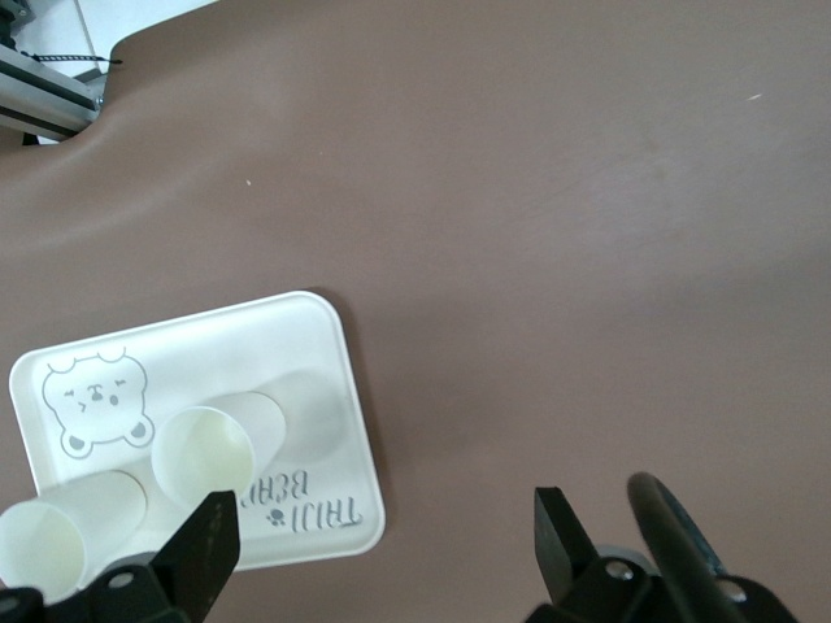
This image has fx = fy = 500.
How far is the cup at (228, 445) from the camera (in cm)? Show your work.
Physical span ≈ 9.9 cm
Endpoints: (153, 471), (285, 427)
Span in the image = √((285 - 153)² + (471 - 427)²) = 139 px
Depth = focal length · physical span / span in the image = 500 · 9.9 / 139 = 35.6 cm
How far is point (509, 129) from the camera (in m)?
0.379
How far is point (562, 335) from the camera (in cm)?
38.6
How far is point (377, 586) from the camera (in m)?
0.423
